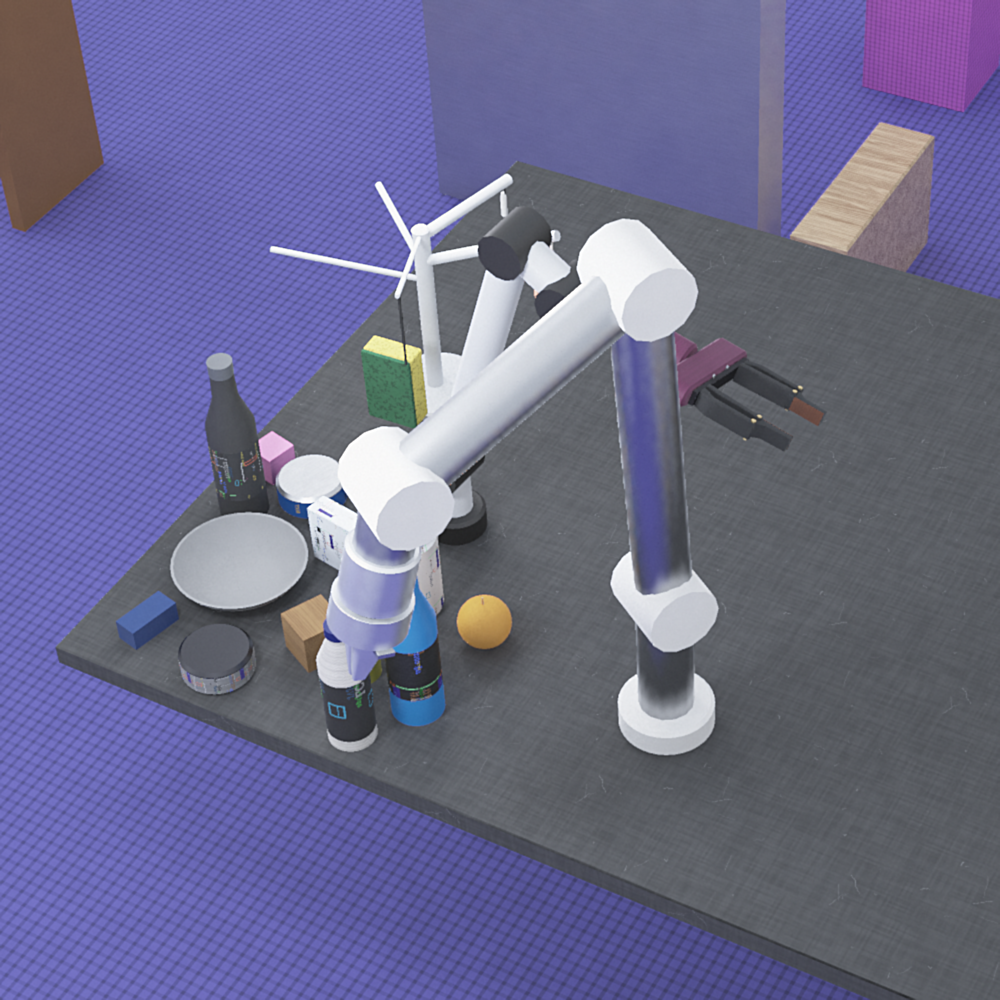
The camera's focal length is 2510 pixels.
I want to know how far the sponge at x=394, y=382 is from the camera. Use centimeters.
about 301 cm
what is distance of the bottle at x=345, y=698 to the camera
Use centimeters.
about 269 cm
How much further from the camera does point x=181, y=510 appear to be than point x=876, y=879 (centimeters)?
about 150 cm
Please compare point x=238, y=590 and point x=541, y=67 and say which is nearer to the camera.
point x=238, y=590
